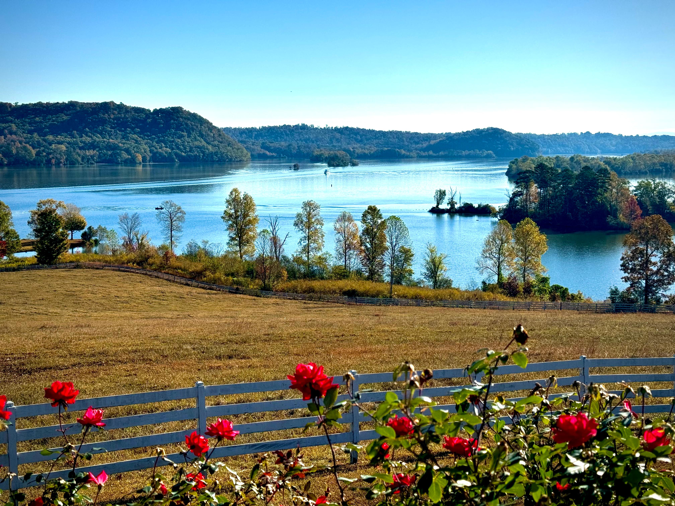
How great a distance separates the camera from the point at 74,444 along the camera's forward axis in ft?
22.9

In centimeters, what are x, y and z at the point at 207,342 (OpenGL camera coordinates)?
(-399, -275, -1653)

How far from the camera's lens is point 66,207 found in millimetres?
74250

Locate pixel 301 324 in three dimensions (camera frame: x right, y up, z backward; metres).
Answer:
(-1.40, -2.81, -21.09)

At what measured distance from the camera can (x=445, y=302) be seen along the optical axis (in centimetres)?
3647

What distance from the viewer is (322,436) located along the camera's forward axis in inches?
292

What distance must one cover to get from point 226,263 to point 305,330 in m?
32.8

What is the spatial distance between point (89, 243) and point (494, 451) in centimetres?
8222

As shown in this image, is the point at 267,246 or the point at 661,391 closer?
the point at 661,391

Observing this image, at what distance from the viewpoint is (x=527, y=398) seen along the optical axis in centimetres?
298

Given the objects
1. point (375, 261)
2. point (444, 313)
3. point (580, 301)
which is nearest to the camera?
point (444, 313)

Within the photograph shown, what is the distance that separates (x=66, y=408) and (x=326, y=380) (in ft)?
6.88

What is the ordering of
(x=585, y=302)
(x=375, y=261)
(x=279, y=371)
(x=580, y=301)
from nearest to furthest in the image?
(x=279, y=371) < (x=585, y=302) < (x=580, y=301) < (x=375, y=261)

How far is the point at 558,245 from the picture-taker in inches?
3063

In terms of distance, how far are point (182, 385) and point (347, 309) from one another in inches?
813

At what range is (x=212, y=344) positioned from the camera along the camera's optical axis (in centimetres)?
1619

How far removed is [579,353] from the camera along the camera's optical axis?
567 inches

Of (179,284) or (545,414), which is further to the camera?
(179,284)

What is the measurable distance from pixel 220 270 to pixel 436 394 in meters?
43.4

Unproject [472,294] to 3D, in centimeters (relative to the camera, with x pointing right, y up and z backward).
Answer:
(1106, -339, -4422)

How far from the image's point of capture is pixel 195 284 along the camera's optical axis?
143 ft

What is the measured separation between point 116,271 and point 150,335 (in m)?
31.8

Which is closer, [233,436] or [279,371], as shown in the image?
[233,436]
